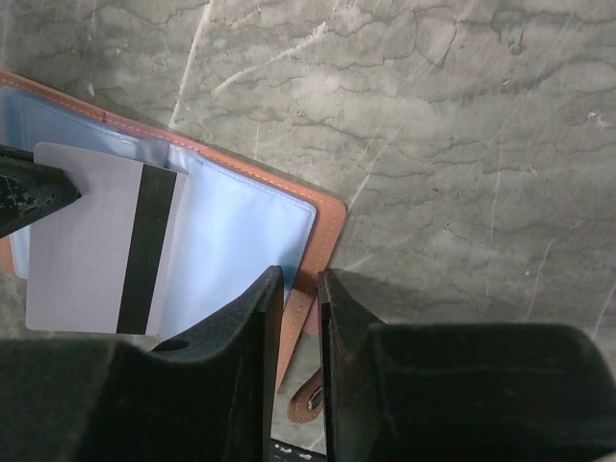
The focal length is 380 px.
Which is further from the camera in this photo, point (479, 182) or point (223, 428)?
point (479, 182)

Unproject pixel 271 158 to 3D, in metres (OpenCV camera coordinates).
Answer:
(-0.016, -0.026, 0.140)

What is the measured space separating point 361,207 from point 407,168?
21 mm

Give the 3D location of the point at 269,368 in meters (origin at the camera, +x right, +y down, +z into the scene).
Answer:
(-0.012, 0.038, 0.102)

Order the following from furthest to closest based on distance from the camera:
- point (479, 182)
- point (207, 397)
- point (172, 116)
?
1. point (172, 116)
2. point (479, 182)
3. point (207, 397)

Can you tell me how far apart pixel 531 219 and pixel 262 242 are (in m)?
0.10

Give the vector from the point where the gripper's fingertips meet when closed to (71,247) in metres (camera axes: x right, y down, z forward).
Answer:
(-0.096, -0.009, 0.003)

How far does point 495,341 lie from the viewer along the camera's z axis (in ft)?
0.11

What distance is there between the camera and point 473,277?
0.14 m

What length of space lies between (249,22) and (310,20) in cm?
2.1

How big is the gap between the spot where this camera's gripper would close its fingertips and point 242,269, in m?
0.03

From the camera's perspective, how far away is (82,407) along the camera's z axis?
0.03 metres

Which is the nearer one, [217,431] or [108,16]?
[217,431]

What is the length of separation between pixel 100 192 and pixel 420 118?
0.12 meters

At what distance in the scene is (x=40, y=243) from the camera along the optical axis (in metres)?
0.15

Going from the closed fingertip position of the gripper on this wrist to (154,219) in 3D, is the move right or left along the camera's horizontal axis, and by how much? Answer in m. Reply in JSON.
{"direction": "left", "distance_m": 0.063}

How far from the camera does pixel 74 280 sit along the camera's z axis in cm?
15.8

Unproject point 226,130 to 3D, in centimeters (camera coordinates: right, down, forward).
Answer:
(-3.3, -3.6, 14.0)

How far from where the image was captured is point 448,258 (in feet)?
0.45

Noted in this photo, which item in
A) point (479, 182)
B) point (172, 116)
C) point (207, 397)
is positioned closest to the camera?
point (207, 397)

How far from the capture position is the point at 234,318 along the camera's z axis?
0.09 metres

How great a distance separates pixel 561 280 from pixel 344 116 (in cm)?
9.3

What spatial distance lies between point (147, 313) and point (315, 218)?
3.68 inches

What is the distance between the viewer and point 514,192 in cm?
12.2

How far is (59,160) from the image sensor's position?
5.43 inches

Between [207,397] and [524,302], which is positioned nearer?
[207,397]

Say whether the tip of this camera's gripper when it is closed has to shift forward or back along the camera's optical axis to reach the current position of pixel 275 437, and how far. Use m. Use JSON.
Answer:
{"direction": "forward", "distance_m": 0.048}
